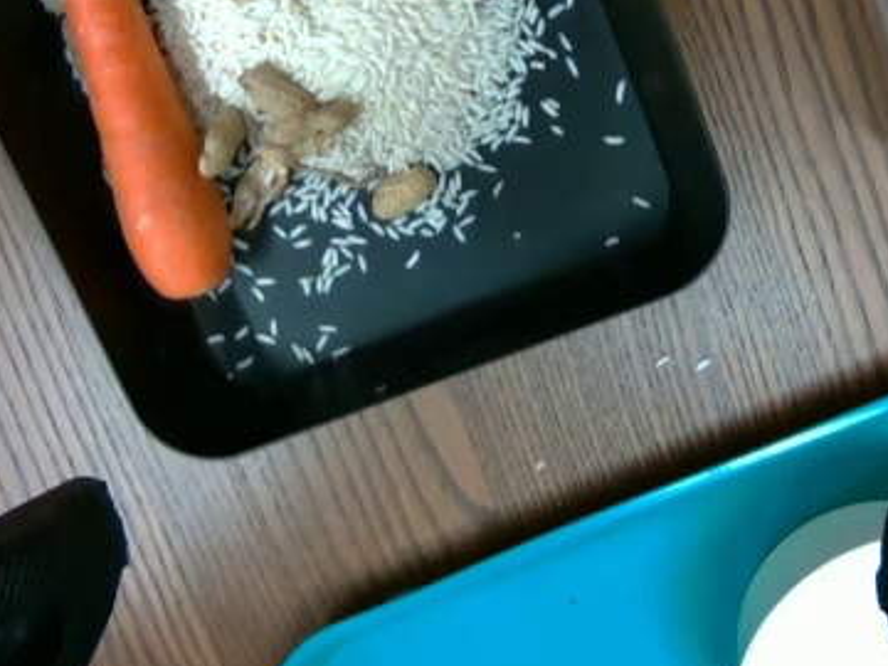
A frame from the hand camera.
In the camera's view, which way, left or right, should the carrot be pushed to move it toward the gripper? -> right
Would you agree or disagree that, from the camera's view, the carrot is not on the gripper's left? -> disagree
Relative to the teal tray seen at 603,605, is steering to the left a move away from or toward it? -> away from
